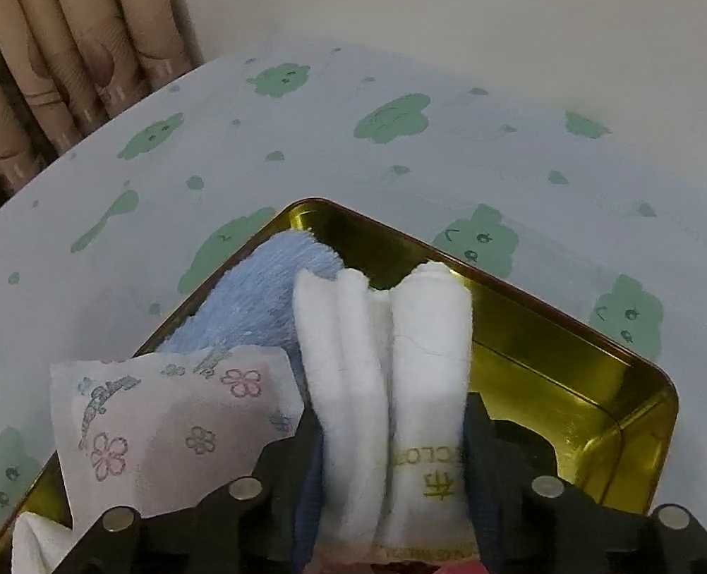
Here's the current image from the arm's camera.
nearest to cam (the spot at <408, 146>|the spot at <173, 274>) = The spot at <173, 274>
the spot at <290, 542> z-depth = 6.7 cm
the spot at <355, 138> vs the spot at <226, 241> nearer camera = The spot at <226, 241>
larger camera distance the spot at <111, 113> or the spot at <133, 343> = The spot at <111, 113>
